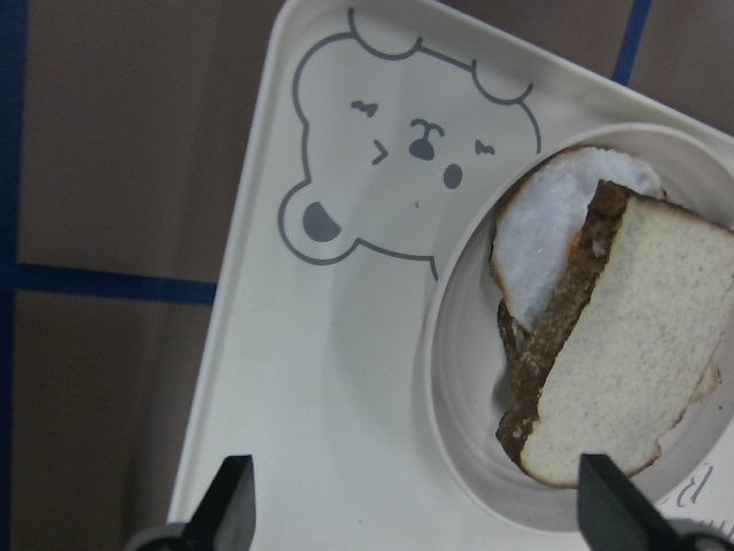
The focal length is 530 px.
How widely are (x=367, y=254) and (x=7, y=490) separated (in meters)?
0.168

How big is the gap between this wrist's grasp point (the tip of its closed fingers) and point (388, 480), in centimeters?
10.4

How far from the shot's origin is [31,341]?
196mm

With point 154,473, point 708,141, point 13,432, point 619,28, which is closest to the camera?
point 13,432

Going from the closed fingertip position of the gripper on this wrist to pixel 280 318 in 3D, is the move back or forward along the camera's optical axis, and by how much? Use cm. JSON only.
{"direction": "forward", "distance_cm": 6.3}

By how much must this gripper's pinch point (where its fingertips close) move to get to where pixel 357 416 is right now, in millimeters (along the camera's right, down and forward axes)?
(-18, 6, 83)

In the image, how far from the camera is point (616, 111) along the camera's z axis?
0.255m

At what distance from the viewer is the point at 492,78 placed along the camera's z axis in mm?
233

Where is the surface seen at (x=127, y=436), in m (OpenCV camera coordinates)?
(-0.098, 0.064, 0.214)

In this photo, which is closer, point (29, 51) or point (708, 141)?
point (29, 51)

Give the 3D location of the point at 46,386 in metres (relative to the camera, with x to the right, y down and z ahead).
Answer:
(-0.122, 0.041, 0.200)

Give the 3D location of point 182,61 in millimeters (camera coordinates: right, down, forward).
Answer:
(-68, -79, 194)

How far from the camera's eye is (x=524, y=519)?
25.4 centimetres

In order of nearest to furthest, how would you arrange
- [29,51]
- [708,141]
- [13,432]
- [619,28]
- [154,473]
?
[29,51] → [13,432] → [154,473] → [619,28] → [708,141]

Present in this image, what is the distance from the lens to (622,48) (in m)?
0.254

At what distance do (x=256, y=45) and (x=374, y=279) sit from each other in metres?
0.104

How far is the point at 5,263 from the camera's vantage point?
0.616 feet

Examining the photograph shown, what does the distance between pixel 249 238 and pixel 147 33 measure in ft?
0.265

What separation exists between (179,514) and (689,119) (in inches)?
11.85

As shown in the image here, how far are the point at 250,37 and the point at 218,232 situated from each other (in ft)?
0.245

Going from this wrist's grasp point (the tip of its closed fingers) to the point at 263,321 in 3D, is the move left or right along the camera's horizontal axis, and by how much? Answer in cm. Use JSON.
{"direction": "left", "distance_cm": 5.7}

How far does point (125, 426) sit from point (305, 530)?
0.315 feet

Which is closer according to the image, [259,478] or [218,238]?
[218,238]

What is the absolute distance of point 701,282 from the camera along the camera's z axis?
23.1cm

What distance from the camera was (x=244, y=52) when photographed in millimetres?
200

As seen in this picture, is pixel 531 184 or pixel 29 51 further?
pixel 531 184

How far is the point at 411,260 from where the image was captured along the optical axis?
0.237m
